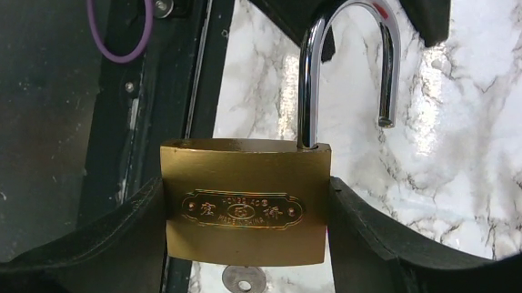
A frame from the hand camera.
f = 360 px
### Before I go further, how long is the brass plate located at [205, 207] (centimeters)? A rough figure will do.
Estimated 5 cm.

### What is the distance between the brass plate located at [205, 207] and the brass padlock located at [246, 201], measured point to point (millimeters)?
I get 16 mm.

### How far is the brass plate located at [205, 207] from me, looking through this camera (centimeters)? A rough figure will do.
I'd say 14 cm.

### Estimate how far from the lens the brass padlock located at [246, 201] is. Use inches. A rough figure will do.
I'd estimate 5 in.

